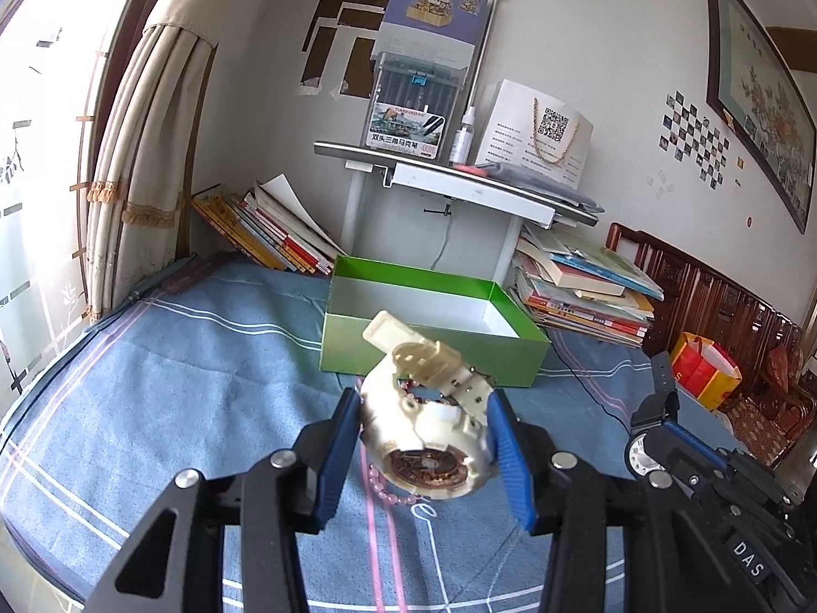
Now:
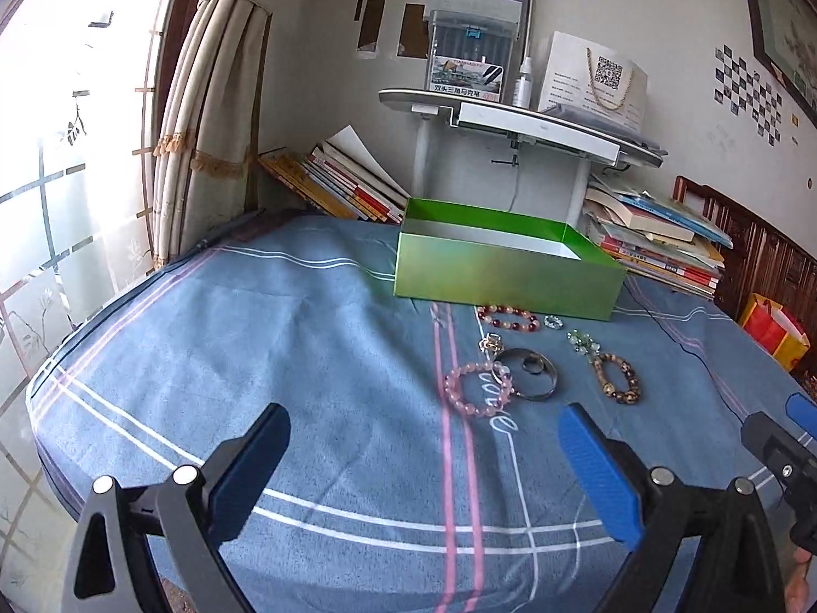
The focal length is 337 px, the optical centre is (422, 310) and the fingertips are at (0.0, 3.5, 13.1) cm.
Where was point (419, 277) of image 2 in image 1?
[344, 353]
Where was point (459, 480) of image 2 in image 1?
[385, 566]
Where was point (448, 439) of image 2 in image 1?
[373, 530]
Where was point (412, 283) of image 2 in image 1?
[338, 359]
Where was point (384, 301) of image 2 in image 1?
[311, 378]
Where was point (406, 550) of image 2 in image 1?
out of view
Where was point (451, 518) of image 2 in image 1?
[381, 599]
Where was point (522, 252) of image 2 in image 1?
[446, 332]
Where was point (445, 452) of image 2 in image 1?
[371, 541]
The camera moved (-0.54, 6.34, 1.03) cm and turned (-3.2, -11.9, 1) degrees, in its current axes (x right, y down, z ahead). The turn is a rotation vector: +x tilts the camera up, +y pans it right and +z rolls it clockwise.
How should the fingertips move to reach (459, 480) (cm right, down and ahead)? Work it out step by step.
In image 1: (385, 566)
Lens distortion: too large to triangulate
Depth by eye: about 17.8 cm
Right of the camera: about 2.2 cm
Down from the camera: about 9.9 cm
Offset = (right, down, depth) - fingertips = (2.2, 9.9, 17.8) - (0.0, 3.5, 13.1) = (2.2, 6.4, 4.7) cm
Would the fingertips close on that exact spot? no
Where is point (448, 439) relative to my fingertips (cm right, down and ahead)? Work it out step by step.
In image 1: (373, 530)
Lens distortion: too large to triangulate
Depth by eye: about 20.5 cm
Right of the camera: about 1.7 cm
Down from the camera: about 8.3 cm
Offset = (right, down, depth) - fingertips = (1.7, 8.3, 20.5) - (0.0, 3.5, 13.1) = (1.7, 4.8, 7.4) cm
Would the fingertips close on that exact spot? no
